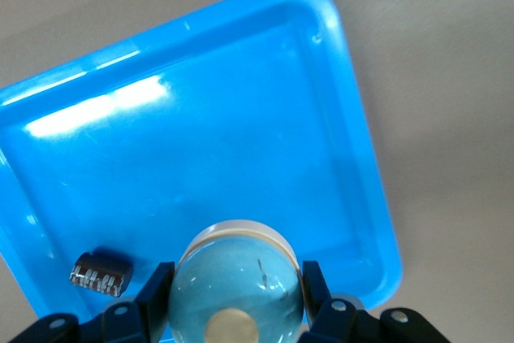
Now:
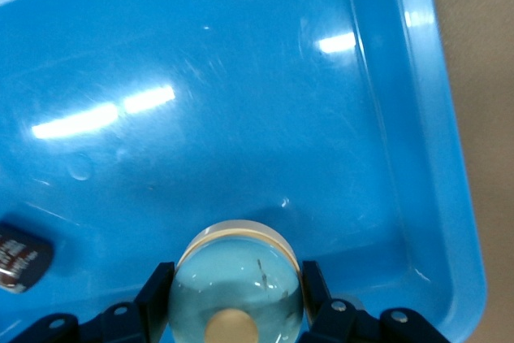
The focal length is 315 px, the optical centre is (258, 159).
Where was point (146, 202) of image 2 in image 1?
[195, 227]
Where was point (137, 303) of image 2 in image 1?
on the gripper
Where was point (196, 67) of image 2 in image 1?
[223, 144]
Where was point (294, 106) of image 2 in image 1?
[287, 165]
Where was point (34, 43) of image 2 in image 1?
[113, 132]
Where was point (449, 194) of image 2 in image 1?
[378, 219]
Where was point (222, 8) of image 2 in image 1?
[239, 108]
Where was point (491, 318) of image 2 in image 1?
[413, 280]
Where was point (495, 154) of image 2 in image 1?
[410, 187]
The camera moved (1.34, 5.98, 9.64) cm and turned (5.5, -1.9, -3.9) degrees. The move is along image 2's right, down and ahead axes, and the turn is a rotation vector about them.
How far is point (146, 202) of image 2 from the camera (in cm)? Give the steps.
Match in image 1: (195, 227)
Lens distortion: small
With the camera's turn undone = (195, 227) rotated by (-5.5, 1.9, 3.9) degrees = (199, 255)
Shift in x = 199 - 146 = 53 px
Pixels from centre = 199 - 258 = -59 px
Depth = (focal length * move right - pixels from centre * move ahead) / shift = (315 * 1.34 - (-59) * 9.64) / 53 = (422.1 - (-568.76)) / 53 = 990.86 / 53 = 18.7 cm
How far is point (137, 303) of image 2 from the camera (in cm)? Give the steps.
Match in image 1: it moves with the camera, so can't triangulate
Depth by eye ≈ 11.7 cm
